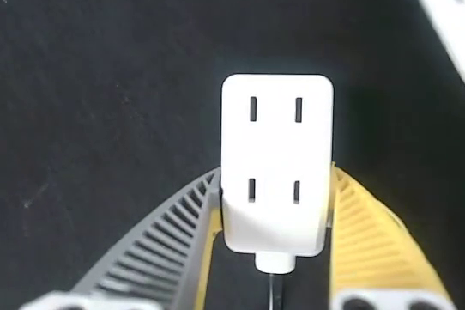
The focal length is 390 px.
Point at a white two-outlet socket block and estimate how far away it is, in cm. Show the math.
Pixel: (276, 115)
Endpoints: (274, 272), (277, 75)
Size in the image = √((277 - 274)² + (272 - 75)²) = 197 px
Real size ≈ 5.7 cm
Depth = focal length × real size / size in the image = 390 × 5.7 / 197 = 11.3 cm
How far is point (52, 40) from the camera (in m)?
0.14
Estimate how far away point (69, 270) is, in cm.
15.2
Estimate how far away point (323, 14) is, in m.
0.12
